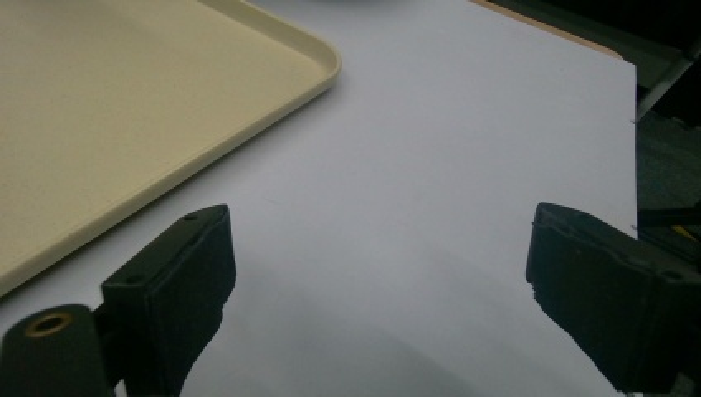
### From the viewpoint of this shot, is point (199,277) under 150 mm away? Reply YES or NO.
YES

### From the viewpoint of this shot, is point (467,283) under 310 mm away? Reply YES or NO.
YES

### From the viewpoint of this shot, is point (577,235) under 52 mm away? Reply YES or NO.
NO

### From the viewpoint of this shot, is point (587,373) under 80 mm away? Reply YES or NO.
NO

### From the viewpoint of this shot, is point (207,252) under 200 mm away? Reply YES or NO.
YES

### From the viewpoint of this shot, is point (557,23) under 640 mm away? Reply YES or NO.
NO

